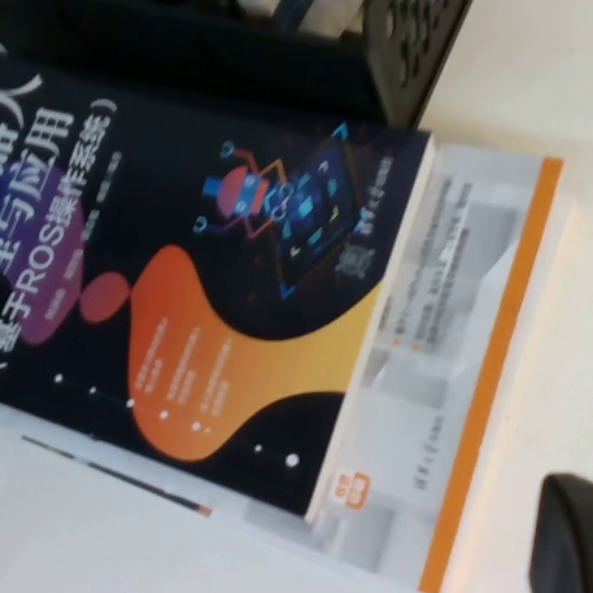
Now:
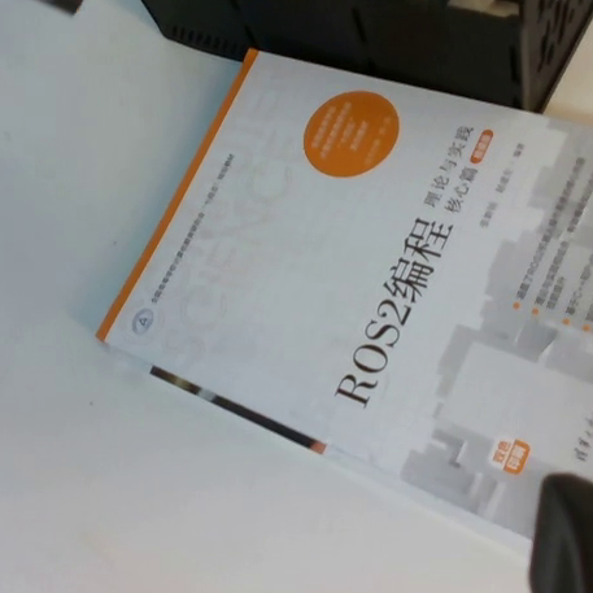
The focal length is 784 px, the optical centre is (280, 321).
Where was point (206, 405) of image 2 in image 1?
[83, 469]
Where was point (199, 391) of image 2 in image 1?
[73, 457]
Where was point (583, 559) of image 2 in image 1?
on the gripper
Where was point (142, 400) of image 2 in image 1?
[18, 465]
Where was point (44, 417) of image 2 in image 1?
out of view
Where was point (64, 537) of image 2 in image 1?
out of view
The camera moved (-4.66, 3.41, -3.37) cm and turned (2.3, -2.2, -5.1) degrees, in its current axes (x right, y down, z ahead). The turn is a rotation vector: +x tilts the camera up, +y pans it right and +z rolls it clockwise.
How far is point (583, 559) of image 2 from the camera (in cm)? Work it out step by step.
Same point in image 1: it moves with the camera, so can't triangulate
Depth ≈ 9.3 cm
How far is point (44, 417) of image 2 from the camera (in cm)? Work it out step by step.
Same point in image 1: out of view, so can't triangulate
Depth ≈ 45.0 cm
